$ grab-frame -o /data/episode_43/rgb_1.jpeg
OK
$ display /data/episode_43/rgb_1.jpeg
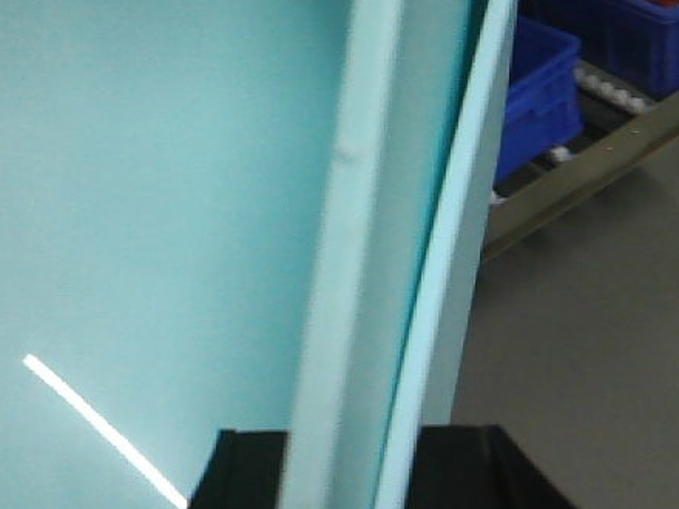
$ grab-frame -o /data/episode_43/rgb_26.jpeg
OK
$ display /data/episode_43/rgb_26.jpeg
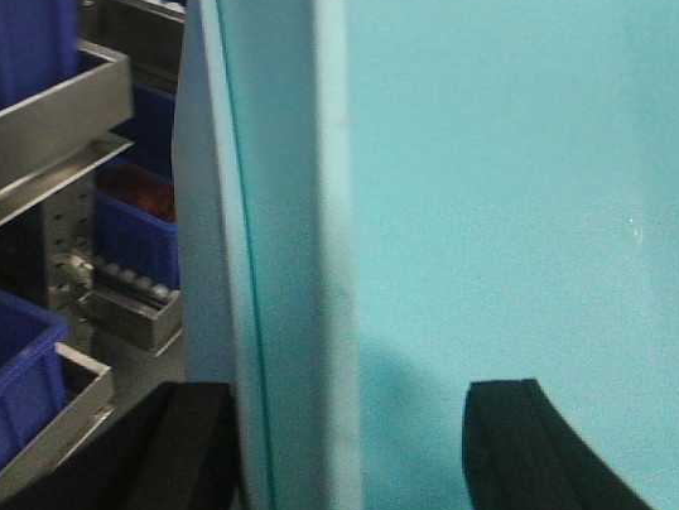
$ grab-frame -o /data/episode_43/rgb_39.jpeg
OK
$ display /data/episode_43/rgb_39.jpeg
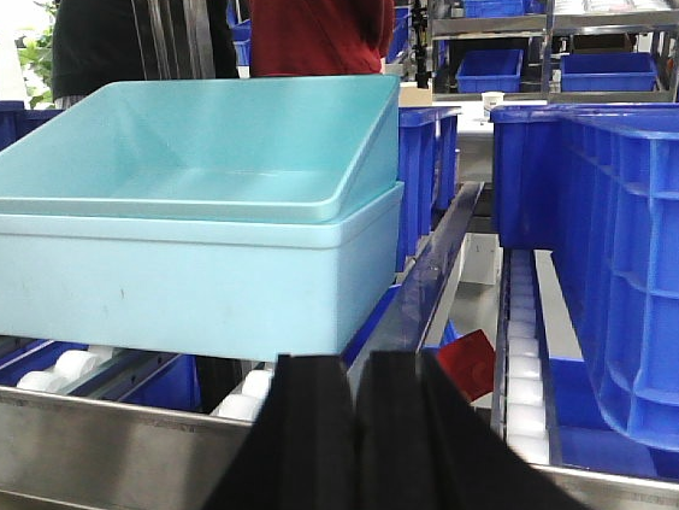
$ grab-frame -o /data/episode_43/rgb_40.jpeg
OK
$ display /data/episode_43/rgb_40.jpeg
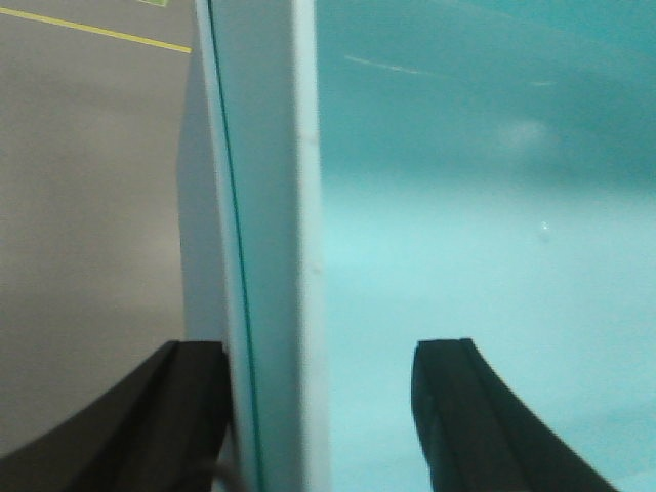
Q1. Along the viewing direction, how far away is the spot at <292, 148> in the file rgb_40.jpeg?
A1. ~8.6 cm

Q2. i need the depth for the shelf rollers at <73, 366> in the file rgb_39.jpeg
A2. ~44.3 cm

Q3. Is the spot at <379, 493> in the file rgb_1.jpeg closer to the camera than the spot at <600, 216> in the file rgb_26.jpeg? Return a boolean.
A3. True

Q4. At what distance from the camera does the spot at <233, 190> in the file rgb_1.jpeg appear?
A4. ~21.3 cm

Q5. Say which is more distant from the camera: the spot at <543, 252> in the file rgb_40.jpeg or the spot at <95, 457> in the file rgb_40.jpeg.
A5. The spot at <543, 252> in the file rgb_40.jpeg

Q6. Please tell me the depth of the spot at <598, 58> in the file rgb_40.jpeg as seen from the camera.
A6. ~26.7 cm

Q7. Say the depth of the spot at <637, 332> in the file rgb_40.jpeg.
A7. ~26.2 cm

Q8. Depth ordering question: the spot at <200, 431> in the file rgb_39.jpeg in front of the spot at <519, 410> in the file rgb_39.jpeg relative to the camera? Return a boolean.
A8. True

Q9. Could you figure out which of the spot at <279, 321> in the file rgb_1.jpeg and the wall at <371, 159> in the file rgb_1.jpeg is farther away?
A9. The spot at <279, 321> in the file rgb_1.jpeg

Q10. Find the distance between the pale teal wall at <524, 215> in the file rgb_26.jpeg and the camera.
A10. ~20.0 cm

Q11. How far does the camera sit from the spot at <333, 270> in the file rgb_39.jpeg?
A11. ~38.9 cm

